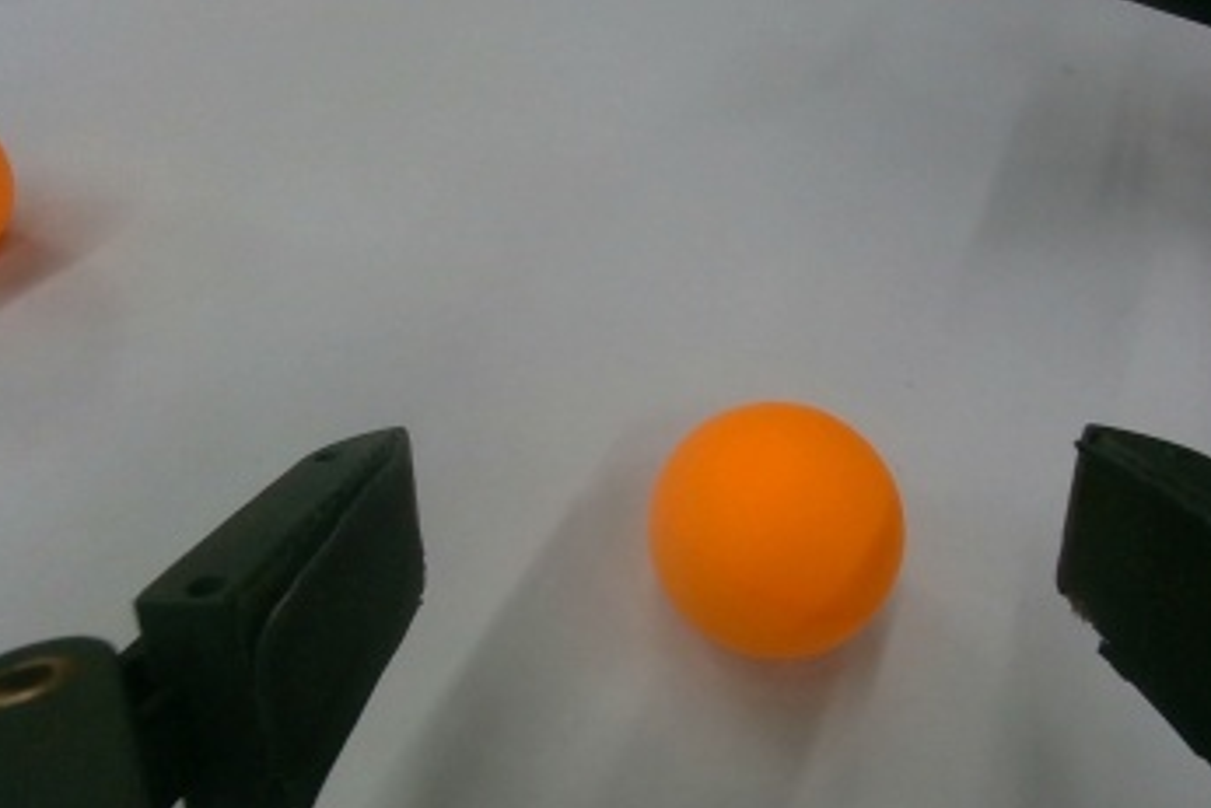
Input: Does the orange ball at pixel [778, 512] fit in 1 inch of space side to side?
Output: nope
